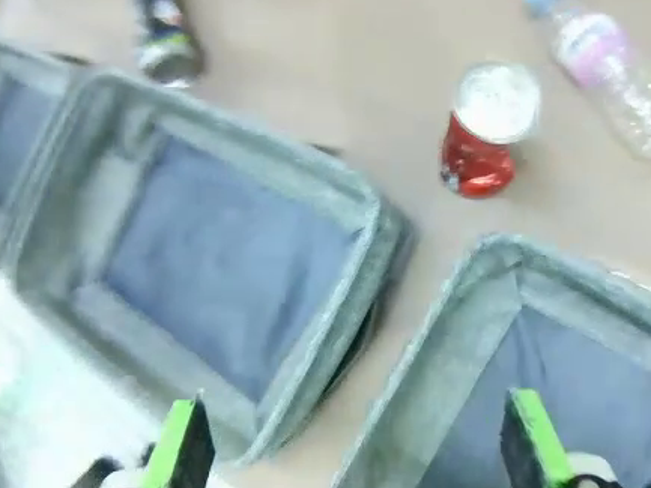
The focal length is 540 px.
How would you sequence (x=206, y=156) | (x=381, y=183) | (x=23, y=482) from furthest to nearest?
1. (x=23, y=482)
2. (x=206, y=156)
3. (x=381, y=183)

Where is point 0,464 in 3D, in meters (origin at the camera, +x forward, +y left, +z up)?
(0.686, 0.500, -0.331)

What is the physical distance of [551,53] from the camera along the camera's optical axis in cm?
40.5

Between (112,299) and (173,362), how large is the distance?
0.091m

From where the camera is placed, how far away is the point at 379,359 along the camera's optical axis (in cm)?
40.3

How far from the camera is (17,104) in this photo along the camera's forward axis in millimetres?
612

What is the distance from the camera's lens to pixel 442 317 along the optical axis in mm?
348

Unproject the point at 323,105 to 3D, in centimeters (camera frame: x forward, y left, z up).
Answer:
(46.3, 0.2, 12.0)

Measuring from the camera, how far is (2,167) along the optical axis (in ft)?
1.968

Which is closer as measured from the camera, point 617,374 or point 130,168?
point 617,374

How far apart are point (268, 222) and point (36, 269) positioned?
0.219 meters

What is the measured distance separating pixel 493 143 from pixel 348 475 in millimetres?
216

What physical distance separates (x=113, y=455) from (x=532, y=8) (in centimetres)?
67.8

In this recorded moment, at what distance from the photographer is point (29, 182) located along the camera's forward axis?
0.474 m

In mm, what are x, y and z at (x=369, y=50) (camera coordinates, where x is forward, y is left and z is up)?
(460, -37, 170)

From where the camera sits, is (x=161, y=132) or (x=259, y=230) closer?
(x=259, y=230)

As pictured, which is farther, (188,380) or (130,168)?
(130,168)

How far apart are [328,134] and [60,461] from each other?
57.1 centimetres

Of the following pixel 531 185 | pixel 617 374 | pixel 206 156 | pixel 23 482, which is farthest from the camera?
pixel 23 482

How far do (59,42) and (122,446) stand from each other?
0.522 meters

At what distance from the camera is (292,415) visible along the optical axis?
34.7 centimetres

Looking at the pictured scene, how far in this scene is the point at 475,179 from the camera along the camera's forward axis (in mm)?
381

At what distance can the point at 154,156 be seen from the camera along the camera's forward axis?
0.498 m
